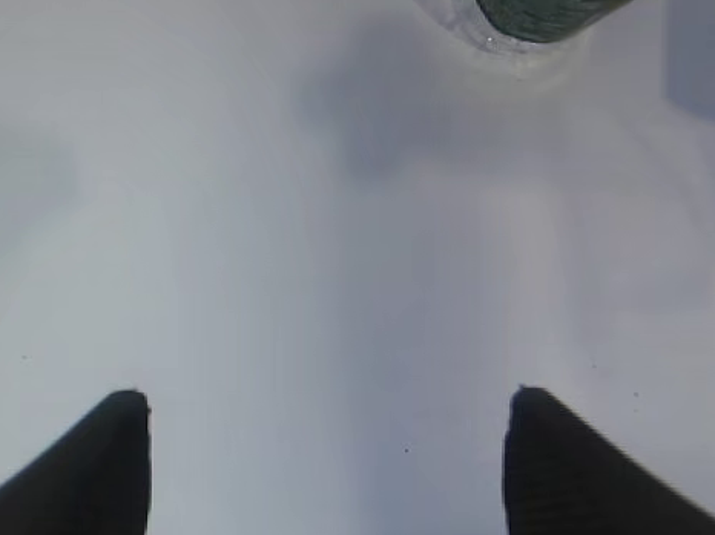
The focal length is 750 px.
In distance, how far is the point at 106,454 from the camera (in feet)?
0.31

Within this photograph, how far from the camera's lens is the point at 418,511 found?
0.30 m

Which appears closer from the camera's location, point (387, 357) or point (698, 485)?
point (387, 357)

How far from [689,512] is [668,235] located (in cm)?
25.5

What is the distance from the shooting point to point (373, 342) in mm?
300

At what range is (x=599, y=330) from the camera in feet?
1.04

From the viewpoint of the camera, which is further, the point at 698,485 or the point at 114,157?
the point at 698,485

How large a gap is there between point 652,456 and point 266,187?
0.19 meters

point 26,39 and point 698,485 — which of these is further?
point 698,485

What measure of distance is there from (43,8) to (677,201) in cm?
26.2

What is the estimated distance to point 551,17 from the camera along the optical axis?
253 mm

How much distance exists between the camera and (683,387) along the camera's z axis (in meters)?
0.33

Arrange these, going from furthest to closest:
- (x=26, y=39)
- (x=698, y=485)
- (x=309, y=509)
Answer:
(x=698, y=485)
(x=309, y=509)
(x=26, y=39)

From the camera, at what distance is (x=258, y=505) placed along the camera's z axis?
29.3 centimetres

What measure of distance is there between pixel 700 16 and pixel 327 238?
0.18m

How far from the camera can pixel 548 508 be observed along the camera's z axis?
0.10 metres

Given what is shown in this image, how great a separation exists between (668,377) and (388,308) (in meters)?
0.12

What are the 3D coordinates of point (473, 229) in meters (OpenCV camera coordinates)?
(0.046, -0.016, 0.306)

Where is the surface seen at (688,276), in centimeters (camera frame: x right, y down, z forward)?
(13.7, 0.4, 32.4)

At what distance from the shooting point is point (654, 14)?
31.8cm

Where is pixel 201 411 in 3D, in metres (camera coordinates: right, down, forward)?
(-0.060, 0.055, 0.288)

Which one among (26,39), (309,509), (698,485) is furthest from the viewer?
(698,485)

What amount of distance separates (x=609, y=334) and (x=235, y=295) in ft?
0.51
